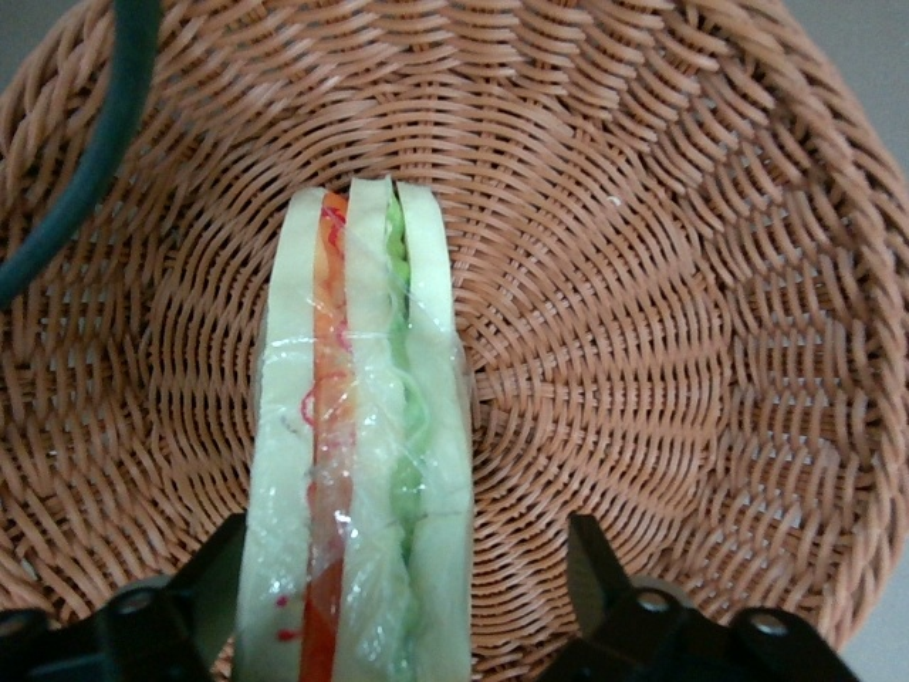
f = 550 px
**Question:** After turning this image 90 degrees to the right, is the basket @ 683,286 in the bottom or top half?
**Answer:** Bottom

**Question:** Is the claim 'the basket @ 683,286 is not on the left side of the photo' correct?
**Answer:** Yes

